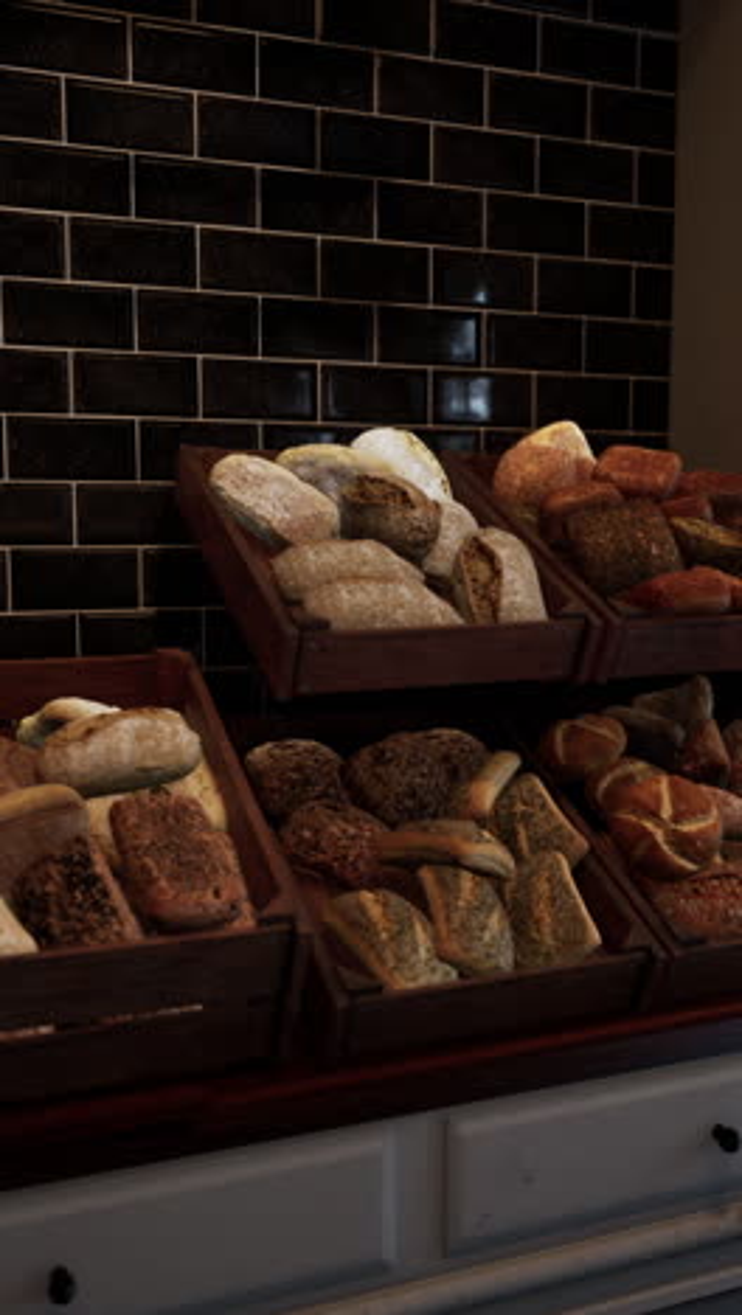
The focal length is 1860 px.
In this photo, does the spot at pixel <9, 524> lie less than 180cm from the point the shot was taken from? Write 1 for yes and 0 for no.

0

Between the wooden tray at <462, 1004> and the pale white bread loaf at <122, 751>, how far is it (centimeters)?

41.7cm

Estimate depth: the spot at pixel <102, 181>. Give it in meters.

2.209m

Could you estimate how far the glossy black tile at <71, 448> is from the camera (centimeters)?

224.3cm

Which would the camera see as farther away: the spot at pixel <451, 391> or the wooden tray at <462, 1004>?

the spot at pixel <451, 391>

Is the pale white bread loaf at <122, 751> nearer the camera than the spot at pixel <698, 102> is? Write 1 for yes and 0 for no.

1

